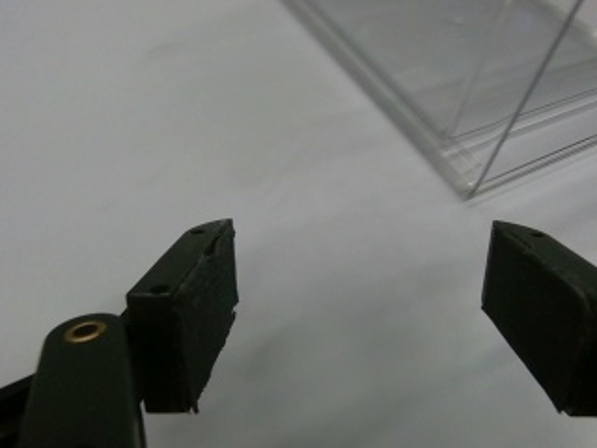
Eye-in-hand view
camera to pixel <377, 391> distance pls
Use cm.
It's roughly 11.2 cm from the lens.
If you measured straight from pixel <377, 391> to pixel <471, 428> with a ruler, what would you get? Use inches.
1.0 in
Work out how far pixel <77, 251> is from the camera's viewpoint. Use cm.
The camera is 13.7 cm from pixel <77, 251>.
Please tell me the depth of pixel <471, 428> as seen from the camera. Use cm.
Pixel <471, 428> sits about 10.7 cm away.
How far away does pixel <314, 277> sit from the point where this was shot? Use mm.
133 mm, roughly.
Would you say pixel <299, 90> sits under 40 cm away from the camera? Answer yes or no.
yes
